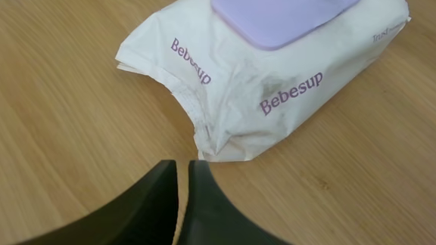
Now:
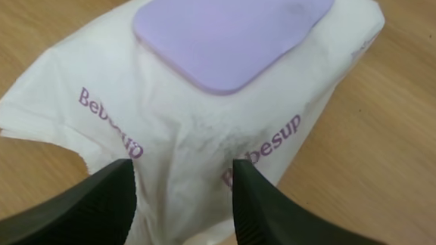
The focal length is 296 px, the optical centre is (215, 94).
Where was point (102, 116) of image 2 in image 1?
[185, 58]
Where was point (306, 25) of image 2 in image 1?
[336, 10]
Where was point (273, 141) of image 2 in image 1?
[299, 87]
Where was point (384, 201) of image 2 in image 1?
[392, 161]
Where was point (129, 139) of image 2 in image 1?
[203, 71]
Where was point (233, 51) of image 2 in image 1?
[278, 22]
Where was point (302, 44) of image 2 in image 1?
[331, 24]
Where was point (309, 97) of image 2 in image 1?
[330, 61]
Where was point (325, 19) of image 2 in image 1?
[354, 8]
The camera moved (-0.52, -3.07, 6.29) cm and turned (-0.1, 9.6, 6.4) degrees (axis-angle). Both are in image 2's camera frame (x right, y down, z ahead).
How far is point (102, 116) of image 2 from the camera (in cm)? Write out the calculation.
Same point in image 1: (185, 58)
Lens distortion: small
Without the rotation = (185, 58) rotated by (0.1, -9.6, -6.4) degrees = (130, 63)
Disparity in y = 63 - 116 = -53 px
Pixels from centre = 63 - 94 = -31 px
Depth = (focal length * move down - pixels from centre * move ahead) / disparity = (296 * (-3.07) - (-31) * 6.29) / (-53) = (-908.72 - (-194.99)) / (-53) = -713.73 / (-53) = 13.5 cm
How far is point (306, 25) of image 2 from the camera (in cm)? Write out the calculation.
Same point in image 1: (336, 10)
Lens distortion: small
Without the rotation = (336, 10) rotated by (0.1, -9.6, -6.4) degrees = (272, 4)
Disparity in x = 272 - 306 = -34 px
Pixels from centre = 272 - 215 = 57 px
Depth = (focal length * move right - pixels from centre * move ahead) / disparity = (296 * (-0.52) - 57 * 6.29) / (-34) = (-153.92 - 358.53) / (-34) = -512.45 / (-34) = 15.1 cm
